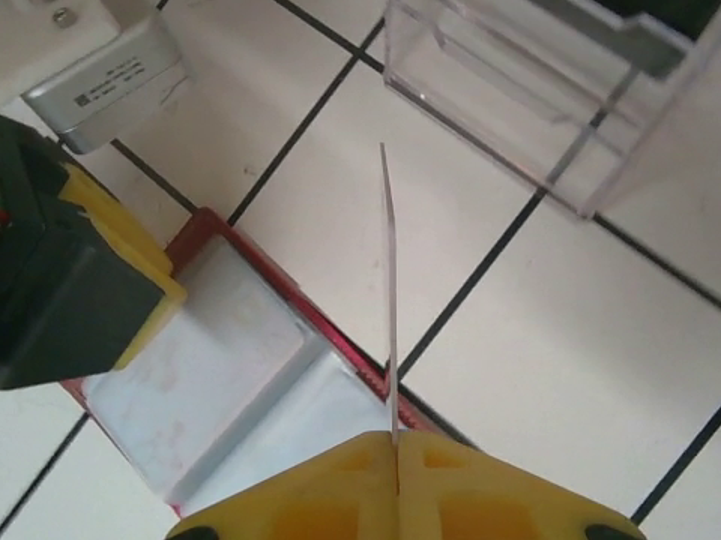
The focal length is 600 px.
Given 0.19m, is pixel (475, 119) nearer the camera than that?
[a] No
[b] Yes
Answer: a
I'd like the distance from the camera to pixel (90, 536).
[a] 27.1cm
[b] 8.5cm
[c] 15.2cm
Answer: a
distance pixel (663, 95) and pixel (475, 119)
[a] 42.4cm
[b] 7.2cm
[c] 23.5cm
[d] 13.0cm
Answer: b
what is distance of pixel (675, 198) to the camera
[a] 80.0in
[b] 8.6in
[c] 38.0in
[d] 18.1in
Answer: b
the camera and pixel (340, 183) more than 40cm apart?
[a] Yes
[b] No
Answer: b
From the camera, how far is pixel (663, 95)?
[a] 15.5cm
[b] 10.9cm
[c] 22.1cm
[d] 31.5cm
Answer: c
